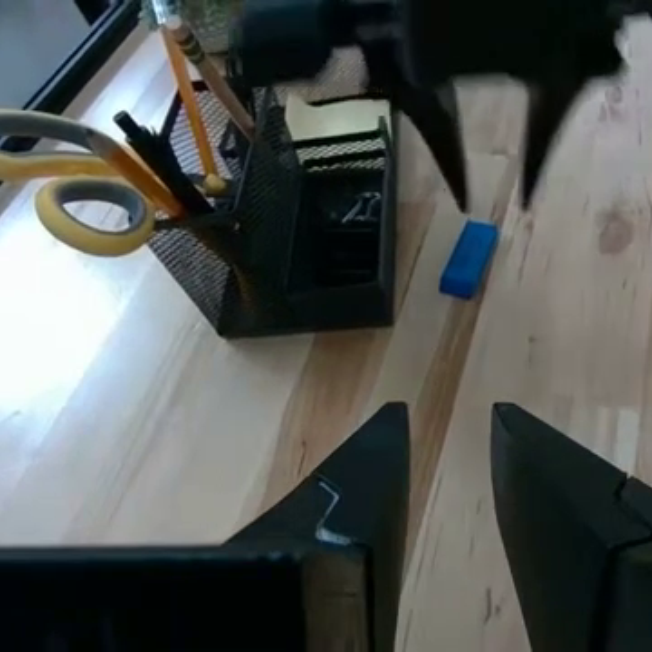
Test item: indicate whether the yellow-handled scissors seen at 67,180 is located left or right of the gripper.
left

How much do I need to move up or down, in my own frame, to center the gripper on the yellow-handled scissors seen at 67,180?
The yellow-handled scissors seen at 67,180 are 0.034 metres up.

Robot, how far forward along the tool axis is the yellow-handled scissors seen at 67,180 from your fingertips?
0.129 metres.

